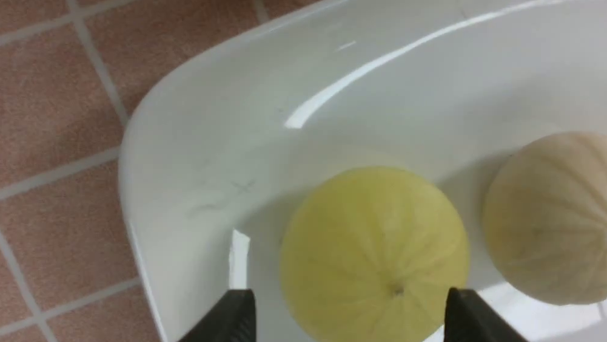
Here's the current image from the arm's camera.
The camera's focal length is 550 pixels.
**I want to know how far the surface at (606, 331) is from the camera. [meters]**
0.205 meters

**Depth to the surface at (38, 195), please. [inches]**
6.7 inches

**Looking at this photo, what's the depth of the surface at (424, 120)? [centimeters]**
17.7 centimeters

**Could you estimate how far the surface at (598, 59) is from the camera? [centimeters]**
18.1 centimeters

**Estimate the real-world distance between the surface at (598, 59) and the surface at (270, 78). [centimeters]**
11.0 centimeters

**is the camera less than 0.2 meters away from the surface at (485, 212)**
Yes

